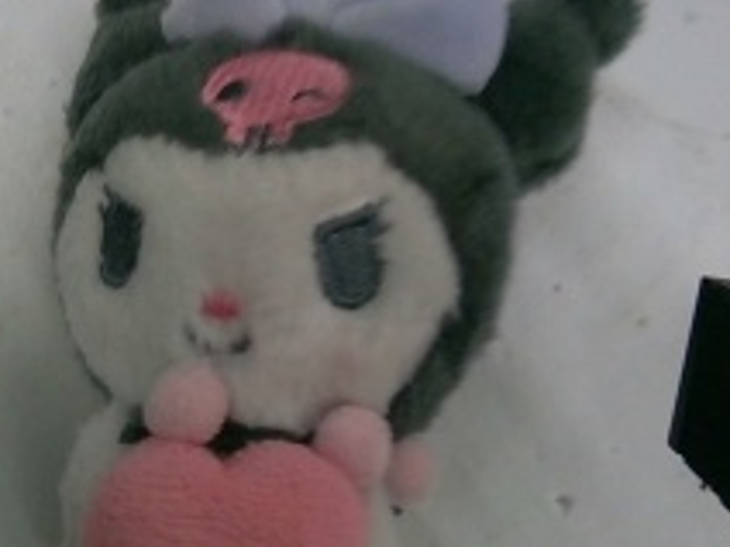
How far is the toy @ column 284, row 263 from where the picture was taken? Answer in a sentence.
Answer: The z-distance from the camera to the toy @ column 284, row 263 is 0.08 metres.
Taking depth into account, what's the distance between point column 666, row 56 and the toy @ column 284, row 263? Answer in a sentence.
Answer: The direct distance between point column 666, row 56 and the toy @ column 284, row 263 works out to 0.11 metres.
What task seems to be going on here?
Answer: Probably approaching a plush toy
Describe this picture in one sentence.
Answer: A plush character with a dark hood, a pink skull on its forehead and a pink heart in front of it lies on a whitish surface, with a black object at the right edge.
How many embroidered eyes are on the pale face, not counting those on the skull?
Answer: There are two eyes on the pale face.
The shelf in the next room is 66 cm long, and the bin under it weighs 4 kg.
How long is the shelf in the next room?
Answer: 66 cm
